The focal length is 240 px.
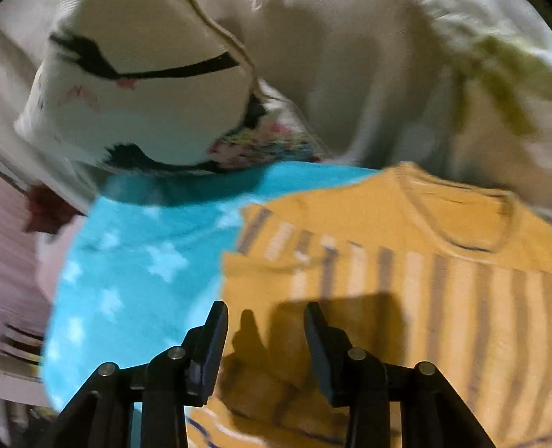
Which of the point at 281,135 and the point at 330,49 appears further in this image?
the point at 281,135

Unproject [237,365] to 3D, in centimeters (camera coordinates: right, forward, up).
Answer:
(-2.6, 14.2, -9.6)

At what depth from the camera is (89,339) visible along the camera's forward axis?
22.9cm

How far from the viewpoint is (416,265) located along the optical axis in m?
0.155

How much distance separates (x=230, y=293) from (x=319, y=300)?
0.206 ft

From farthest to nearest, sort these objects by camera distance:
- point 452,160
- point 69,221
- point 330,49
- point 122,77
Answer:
point 69,221
point 452,160
point 330,49
point 122,77

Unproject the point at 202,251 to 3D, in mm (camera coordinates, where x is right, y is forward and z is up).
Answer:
(-77, 242, -28)

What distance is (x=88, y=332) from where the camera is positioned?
235 mm

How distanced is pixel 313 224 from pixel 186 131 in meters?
0.137

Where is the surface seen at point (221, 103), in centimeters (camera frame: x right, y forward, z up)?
(-4.2, 17.0, 9.7)

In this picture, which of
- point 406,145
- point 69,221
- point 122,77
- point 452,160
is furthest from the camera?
point 69,221

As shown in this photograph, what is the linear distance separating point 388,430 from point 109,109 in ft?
0.772

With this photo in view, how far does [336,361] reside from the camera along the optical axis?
0.231 feet

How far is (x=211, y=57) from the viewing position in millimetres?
128

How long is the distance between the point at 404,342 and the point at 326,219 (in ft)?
0.387

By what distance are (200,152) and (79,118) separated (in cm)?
12.6

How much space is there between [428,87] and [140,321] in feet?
1.254

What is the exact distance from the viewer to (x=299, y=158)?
273mm

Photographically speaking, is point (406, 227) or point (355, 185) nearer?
point (406, 227)

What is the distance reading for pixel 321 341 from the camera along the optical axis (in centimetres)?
8.3

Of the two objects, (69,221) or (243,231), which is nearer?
(243,231)

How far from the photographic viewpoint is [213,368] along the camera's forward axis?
0.253 ft

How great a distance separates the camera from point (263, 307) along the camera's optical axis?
158 millimetres
